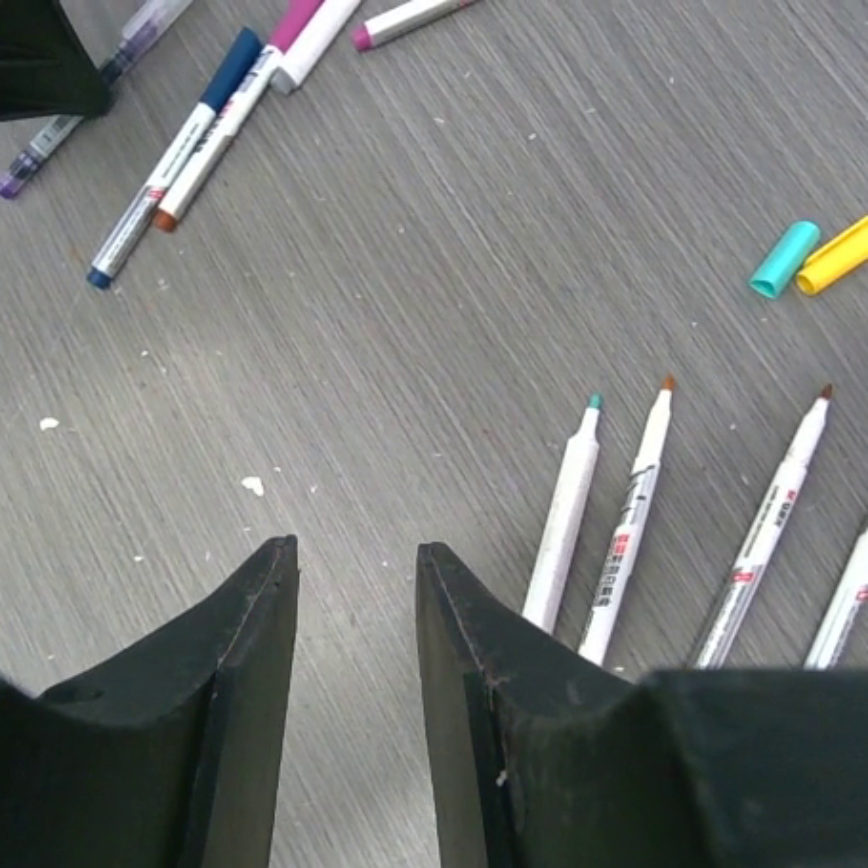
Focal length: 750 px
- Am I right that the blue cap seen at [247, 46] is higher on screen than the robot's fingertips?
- Yep.
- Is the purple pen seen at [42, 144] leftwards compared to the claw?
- yep
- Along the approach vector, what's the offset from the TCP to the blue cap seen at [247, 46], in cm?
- 29.2cm.
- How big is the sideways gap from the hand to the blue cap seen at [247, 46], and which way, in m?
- Estimate: 0.054m to the left.
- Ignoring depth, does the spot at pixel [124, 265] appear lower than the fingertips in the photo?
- Nope.
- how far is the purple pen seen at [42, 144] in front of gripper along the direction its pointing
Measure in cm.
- Still 27.9cm.
